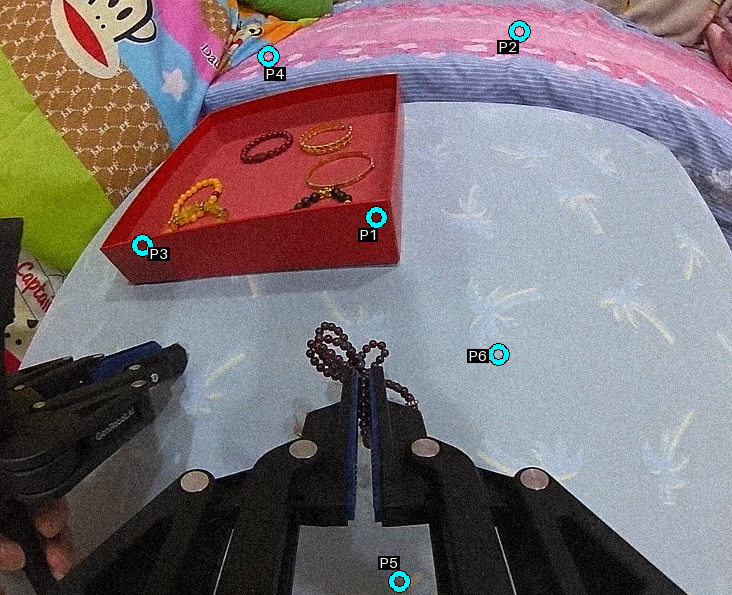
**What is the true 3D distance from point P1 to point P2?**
0.602 metres

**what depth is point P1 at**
0.186 metres

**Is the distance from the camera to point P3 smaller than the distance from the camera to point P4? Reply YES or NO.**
YES

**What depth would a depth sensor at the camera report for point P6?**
0.171 metres

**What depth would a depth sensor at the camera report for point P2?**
0.464 metres

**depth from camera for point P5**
0.115 metres

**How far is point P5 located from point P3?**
0.263 metres

